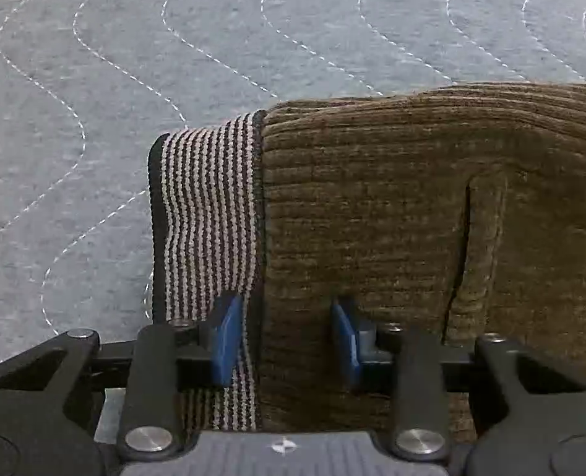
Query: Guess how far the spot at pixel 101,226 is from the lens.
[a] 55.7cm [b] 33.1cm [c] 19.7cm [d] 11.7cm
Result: [c] 19.7cm
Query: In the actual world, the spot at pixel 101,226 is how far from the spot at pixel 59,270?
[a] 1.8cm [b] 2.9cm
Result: [b] 2.9cm
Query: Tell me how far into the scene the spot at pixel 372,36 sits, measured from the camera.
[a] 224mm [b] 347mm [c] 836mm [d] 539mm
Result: [a] 224mm
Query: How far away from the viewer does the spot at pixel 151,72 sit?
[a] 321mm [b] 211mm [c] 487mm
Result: [b] 211mm
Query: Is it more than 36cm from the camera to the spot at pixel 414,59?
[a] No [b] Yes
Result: [a] No
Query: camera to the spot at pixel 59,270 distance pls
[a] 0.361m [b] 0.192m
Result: [b] 0.192m
